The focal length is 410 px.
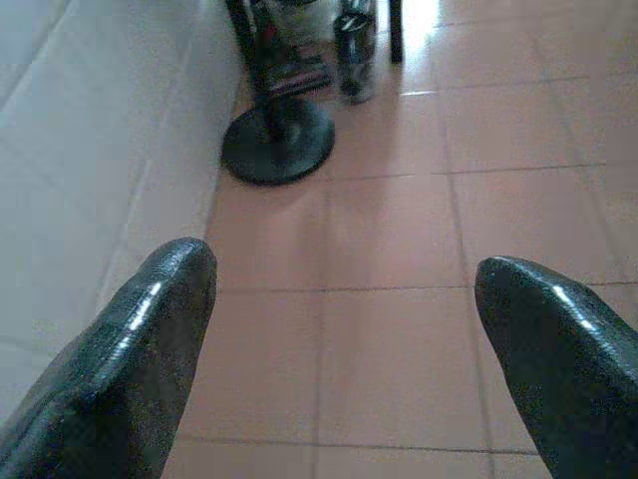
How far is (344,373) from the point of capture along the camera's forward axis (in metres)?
0.77

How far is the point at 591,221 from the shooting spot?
83.5 centimetres

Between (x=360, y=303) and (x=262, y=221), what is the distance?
0.30 m

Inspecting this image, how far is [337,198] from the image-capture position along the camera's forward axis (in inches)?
37.49

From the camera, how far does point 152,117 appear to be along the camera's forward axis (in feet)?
2.36

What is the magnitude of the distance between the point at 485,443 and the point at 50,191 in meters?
0.74

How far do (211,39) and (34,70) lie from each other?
1.926 ft

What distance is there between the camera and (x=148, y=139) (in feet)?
2.32

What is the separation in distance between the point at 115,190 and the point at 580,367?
661mm

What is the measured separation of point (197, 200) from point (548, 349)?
89.6cm

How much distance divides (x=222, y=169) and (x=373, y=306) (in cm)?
52.1

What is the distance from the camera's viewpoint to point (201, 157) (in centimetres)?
92.3

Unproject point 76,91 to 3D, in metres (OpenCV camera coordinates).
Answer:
(-0.329, -0.196, 0.541)

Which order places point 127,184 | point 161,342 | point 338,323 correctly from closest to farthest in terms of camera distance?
point 161,342, point 127,184, point 338,323

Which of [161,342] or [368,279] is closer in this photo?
[161,342]

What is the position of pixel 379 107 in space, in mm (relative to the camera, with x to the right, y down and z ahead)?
(150, -346, 1077)

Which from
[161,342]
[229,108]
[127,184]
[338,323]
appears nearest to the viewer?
[161,342]

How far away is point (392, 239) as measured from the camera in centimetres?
88.4

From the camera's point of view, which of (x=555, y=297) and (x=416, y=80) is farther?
(x=416, y=80)

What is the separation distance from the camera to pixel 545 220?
0.85 meters

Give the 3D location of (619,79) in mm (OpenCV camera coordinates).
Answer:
(720, -385, 984)

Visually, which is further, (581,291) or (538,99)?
(538,99)

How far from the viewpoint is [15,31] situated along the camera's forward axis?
45.7cm
